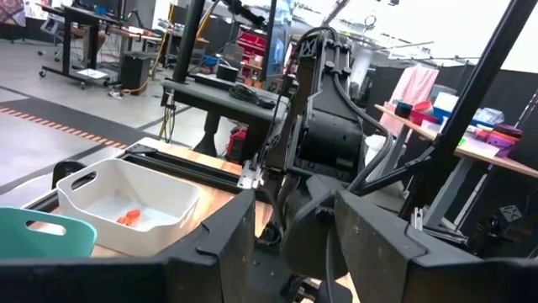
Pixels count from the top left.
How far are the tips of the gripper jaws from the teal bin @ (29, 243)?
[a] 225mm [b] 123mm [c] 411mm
c
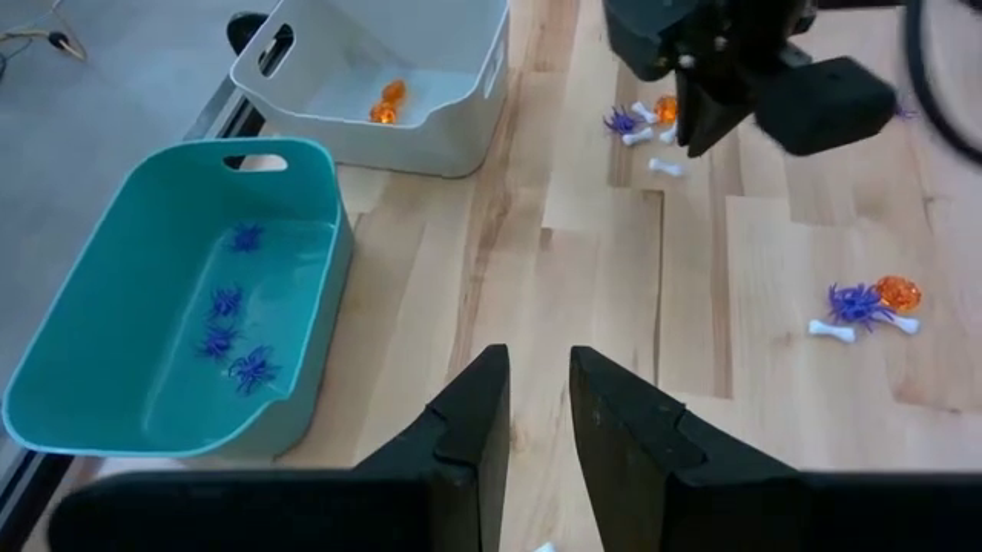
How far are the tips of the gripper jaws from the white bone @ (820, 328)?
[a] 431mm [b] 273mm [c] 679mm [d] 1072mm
b
